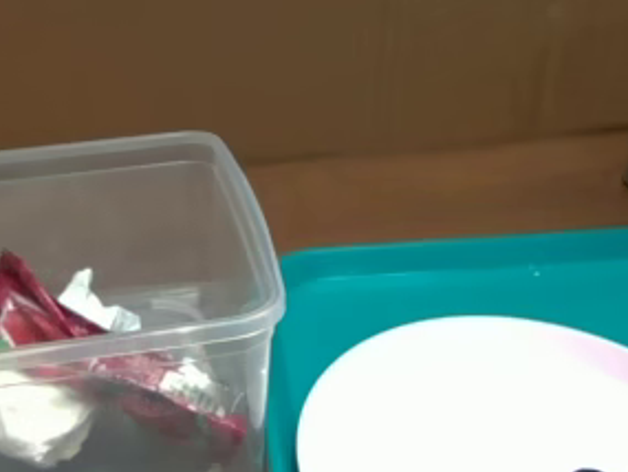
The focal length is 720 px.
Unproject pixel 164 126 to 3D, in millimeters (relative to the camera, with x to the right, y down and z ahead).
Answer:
(-128, -92, 597)

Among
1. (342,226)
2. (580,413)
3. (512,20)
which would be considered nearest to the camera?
(580,413)

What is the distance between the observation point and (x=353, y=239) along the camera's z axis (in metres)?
0.510

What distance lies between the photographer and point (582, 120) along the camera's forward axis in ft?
2.208

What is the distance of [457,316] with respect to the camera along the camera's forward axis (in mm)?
382

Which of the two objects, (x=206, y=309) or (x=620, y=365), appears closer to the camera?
(x=620, y=365)

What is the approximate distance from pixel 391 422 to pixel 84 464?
0.143 meters

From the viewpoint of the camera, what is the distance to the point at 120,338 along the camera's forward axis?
23.3 centimetres

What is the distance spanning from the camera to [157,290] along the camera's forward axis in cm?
42.6

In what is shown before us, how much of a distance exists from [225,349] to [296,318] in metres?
0.176

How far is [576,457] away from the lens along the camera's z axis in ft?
1.064

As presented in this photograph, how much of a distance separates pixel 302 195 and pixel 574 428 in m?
0.293

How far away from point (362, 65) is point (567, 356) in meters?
0.320

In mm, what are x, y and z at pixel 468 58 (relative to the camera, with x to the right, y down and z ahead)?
(125, -148, 621)

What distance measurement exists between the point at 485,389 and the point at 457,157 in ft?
1.024

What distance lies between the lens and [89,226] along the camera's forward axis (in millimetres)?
396

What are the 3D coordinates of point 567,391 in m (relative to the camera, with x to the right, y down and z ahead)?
(0.118, 0.074, 0.356)

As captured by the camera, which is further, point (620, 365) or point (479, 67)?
point (479, 67)

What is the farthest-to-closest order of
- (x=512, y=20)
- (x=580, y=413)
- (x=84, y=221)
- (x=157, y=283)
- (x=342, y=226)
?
(x=512, y=20)
(x=342, y=226)
(x=157, y=283)
(x=84, y=221)
(x=580, y=413)

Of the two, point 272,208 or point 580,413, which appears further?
point 272,208

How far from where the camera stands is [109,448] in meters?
0.252

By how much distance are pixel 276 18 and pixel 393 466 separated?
379mm

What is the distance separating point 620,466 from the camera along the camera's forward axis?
0.320m
